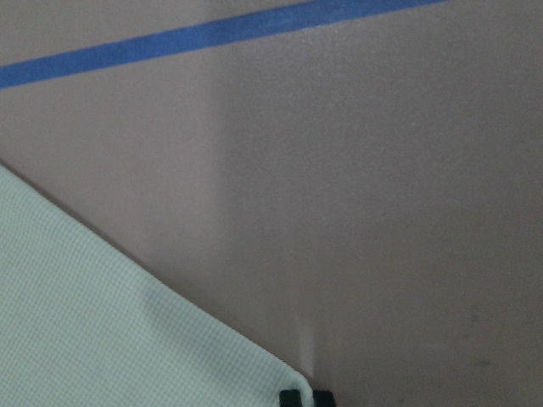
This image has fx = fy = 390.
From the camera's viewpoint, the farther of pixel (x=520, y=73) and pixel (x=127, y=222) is pixel (x=127, y=222).
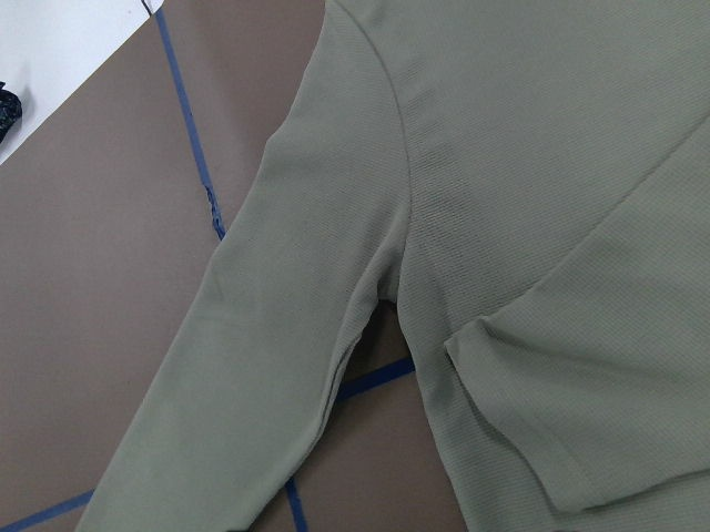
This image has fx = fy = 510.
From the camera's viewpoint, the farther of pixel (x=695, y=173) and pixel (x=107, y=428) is pixel (x=107, y=428).
